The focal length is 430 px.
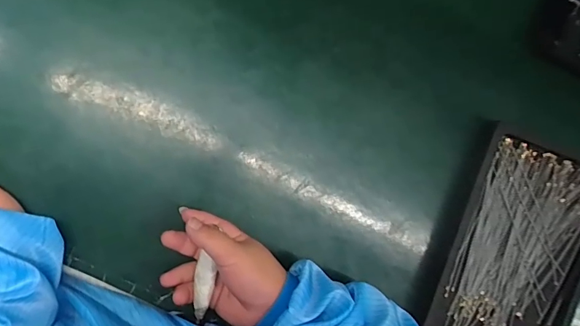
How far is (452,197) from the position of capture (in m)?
0.446

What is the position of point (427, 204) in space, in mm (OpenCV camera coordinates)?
(138, 43, 448)

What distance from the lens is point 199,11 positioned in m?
0.400

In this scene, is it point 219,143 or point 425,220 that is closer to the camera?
point 219,143

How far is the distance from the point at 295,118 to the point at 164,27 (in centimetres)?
14.7

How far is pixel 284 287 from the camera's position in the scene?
35.8 centimetres

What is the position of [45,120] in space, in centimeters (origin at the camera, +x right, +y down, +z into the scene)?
(-21.6, -3.8, 36.5)

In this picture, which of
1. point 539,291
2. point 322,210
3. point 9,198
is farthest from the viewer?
point 539,291

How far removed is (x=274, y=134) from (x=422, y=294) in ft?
0.734

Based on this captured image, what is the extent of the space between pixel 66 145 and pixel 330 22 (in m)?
0.271

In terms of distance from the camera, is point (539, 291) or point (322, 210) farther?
point (539, 291)

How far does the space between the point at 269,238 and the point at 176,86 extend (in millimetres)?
170

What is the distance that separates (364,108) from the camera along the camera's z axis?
1.449ft

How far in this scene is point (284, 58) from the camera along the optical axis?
0.413m

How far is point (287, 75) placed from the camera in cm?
41.5

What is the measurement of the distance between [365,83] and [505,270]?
9.36 inches

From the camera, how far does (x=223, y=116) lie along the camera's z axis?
15.77 inches

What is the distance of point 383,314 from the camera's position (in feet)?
1.257

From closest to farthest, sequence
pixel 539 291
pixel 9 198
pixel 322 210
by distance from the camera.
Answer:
pixel 9 198 → pixel 322 210 → pixel 539 291

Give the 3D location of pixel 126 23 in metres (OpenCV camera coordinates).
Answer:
(-0.149, -0.126, 0.386)

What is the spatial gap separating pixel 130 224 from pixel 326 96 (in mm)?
225

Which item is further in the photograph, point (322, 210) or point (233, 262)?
point (322, 210)

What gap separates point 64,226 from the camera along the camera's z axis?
375mm
